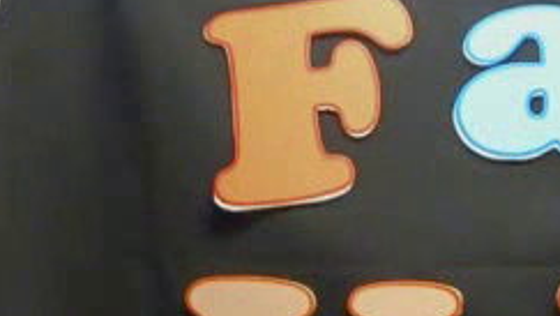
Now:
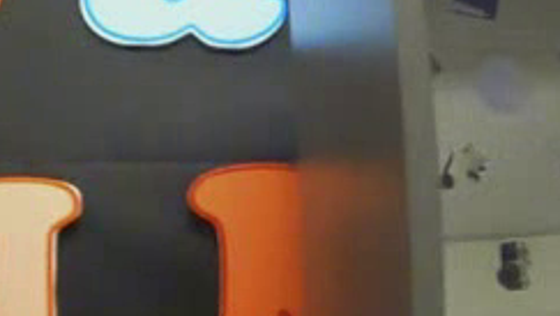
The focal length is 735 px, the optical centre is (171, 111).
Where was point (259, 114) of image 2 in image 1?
out of view
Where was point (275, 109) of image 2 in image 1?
out of view
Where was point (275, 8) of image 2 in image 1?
out of view
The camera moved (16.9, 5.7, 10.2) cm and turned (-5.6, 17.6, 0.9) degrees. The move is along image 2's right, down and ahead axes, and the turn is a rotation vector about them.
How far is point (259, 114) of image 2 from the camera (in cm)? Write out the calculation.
Same point in image 1: out of view, so can't triangulate
Depth by eye ≈ 73.4 cm
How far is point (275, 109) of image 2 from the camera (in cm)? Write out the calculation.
Same point in image 1: out of view, so can't triangulate
Depth by eye ≈ 73.4 cm
